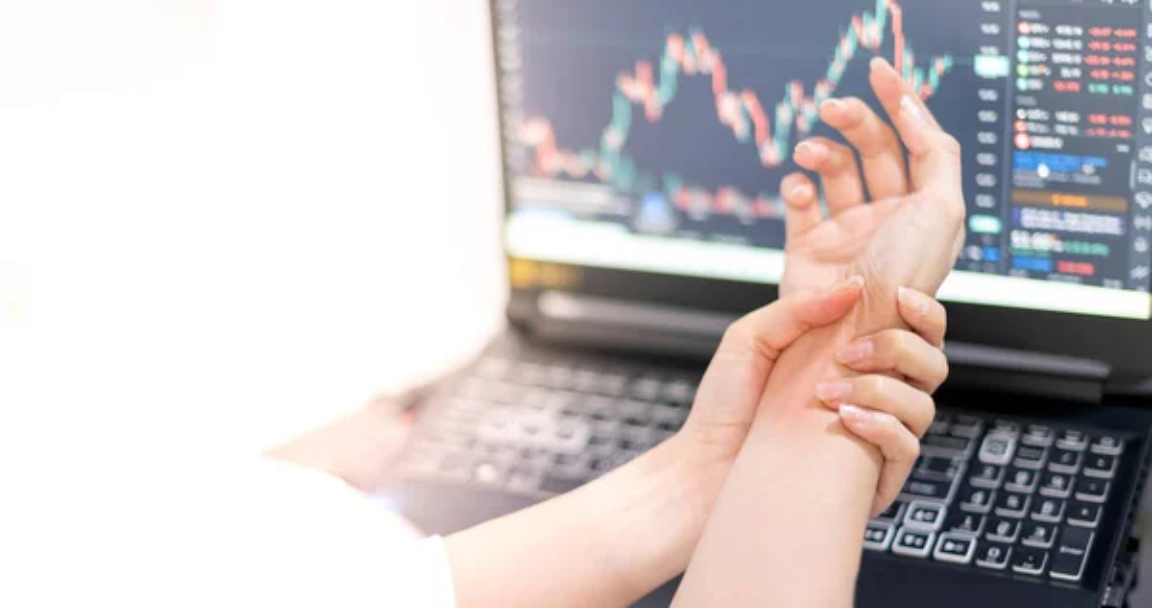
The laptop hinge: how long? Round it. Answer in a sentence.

The object referred to as the laptop hinge is roughly 12 inches long.

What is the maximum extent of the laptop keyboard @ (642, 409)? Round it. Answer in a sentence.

At full length, the laptop keyboard @ (642, 409) measures close to 13 inches.

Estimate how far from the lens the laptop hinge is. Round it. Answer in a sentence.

The z-distance from the camera to the laptop hinge is 46 inches.

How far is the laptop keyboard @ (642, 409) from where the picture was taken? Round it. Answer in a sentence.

The depth at the laptop keyboard @ (642, 409) is 45 inches.

